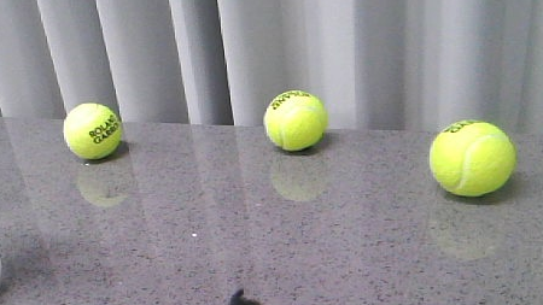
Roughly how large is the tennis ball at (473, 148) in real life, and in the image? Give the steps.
Real size ≈ 6.3 cm
Endpoints: (473, 121), (473, 195)
Size in pixels = 195 − 121 = 74 px
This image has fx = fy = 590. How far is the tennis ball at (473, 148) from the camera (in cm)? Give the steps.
Distance from the camera = focal length × real size / size in pixels = 590 × 6.3 / 74 = 50.2 cm
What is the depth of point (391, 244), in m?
0.48
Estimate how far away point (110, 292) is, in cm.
47.3
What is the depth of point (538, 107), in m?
0.65
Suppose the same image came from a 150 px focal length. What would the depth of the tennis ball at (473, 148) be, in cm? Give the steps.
Distance from the camera = focal length × real size / size in pixels = 150 × 6.3 / 74 = 12.8 cm
